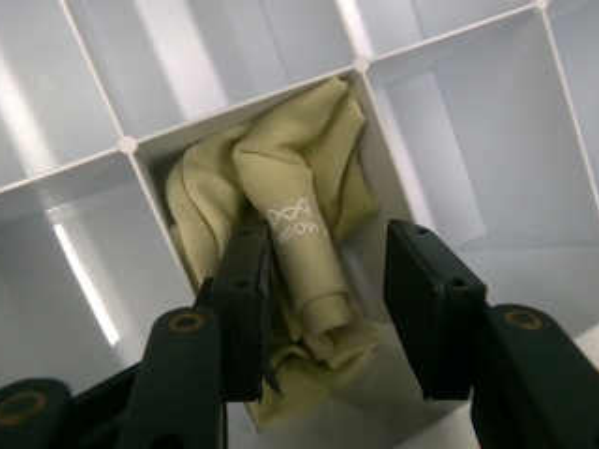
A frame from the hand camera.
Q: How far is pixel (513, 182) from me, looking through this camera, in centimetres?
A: approximately 14.7 cm
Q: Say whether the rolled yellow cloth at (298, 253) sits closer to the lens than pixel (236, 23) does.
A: yes
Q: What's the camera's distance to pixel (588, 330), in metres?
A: approximately 0.091 m
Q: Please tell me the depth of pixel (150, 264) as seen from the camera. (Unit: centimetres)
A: approximately 14.0 cm
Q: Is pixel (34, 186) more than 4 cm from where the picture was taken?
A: yes
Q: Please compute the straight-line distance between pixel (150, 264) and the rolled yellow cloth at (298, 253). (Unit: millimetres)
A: approximately 74 mm
